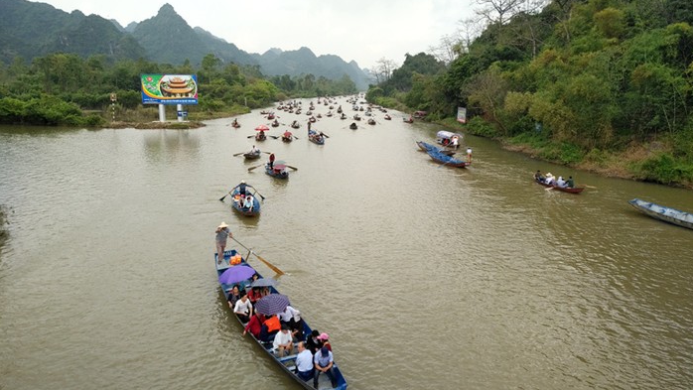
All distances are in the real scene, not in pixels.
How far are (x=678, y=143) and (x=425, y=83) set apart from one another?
4859cm

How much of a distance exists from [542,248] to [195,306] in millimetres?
13569

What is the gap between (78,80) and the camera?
7247 centimetres

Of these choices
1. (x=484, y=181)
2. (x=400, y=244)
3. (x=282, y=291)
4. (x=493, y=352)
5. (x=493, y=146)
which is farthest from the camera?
(x=493, y=146)

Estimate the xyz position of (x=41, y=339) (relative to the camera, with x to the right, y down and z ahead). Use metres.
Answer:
(-7.95, 3.78, 11.24)

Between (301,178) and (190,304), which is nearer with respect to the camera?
(190,304)

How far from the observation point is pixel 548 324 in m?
12.4

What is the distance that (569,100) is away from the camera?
31696mm

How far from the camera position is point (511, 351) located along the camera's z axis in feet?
36.9

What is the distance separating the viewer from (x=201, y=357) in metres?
10.7

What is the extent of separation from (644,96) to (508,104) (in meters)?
11.0

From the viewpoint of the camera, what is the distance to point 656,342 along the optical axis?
460 inches

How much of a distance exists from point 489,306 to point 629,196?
56.5ft

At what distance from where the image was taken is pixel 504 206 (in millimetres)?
23406

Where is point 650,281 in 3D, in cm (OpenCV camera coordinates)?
(1064, 302, 1515)

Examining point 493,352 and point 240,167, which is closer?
point 493,352

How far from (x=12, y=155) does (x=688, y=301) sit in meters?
41.9

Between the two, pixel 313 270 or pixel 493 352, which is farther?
pixel 313 270

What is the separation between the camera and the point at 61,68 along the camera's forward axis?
6979cm

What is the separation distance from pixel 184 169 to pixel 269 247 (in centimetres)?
1618

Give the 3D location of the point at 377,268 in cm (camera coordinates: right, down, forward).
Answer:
(114, 267, 1571)

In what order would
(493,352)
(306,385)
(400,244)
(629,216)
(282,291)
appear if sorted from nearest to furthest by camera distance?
(306,385) < (493,352) < (282,291) < (400,244) < (629,216)

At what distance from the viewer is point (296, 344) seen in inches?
414
